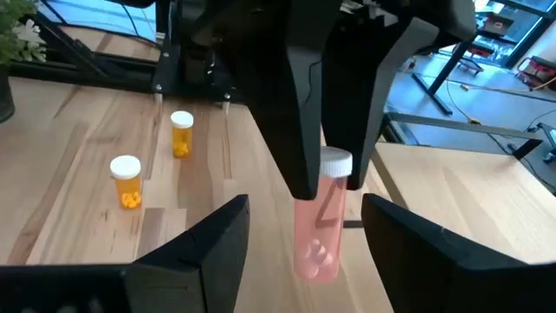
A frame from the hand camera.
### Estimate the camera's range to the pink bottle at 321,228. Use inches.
4.9 inches

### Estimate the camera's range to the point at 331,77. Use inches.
5.3 inches

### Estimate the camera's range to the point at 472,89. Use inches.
130.7 inches

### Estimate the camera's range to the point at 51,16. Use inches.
20.3 inches

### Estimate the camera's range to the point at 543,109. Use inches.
137.6 inches

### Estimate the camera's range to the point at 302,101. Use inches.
3.7 inches

